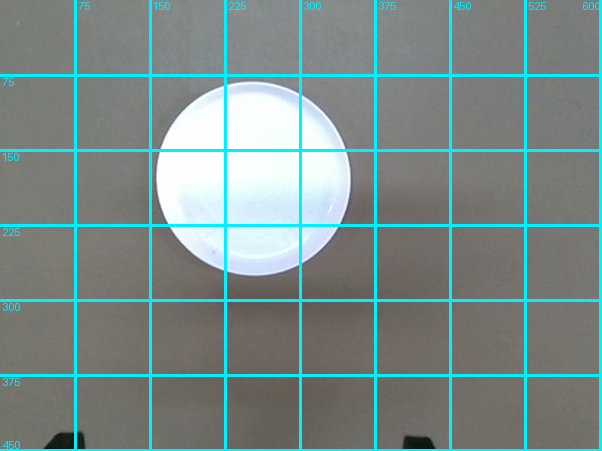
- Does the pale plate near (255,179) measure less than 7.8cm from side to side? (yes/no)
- No.
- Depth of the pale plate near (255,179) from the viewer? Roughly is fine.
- ~53cm.
